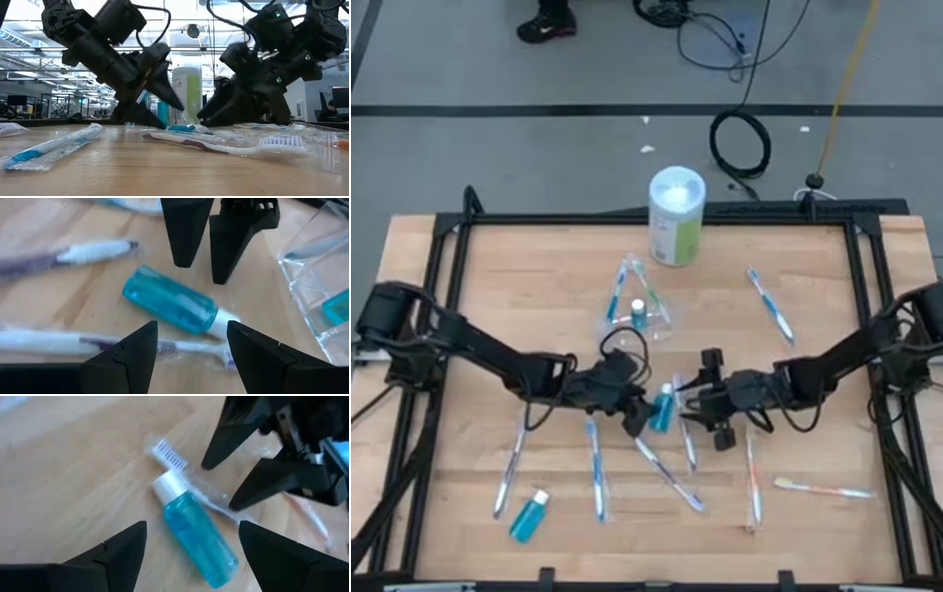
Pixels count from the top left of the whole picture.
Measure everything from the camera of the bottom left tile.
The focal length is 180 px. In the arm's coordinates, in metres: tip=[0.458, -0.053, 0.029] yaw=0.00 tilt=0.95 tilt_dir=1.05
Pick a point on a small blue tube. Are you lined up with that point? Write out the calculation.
Small blue tube: pixel (199, 535)
Where the gripper would land if it went straight down: (165, 535)
Gap right in the image ≈ 0.018 m
Gap up in the image ≈ -0.001 m
Image right, in the arm's axes = (cos(yaw), sin(yaw)) = (cos(0.00), sin(0.00)) = (1.000, 0.000)
Image up, in the arm's axes = (-sin(yaw), cos(yaw)) = (0.000, 1.000)
Move = gap right * image right + gap up * image up = 0.018 * (1.000, 0.000) + (-0.001) * (0.000, 1.000) = (0.018, -0.001) m
Goal = tip + move = (0.458, -0.053) + (0.018, -0.001) = (0.476, -0.054) m
Distance to move = sqrt(0.018^2 + (-0.001)^2) = 0.018 m
Lined up (within 0.02 m)? 0.018 < 0.02, so yes
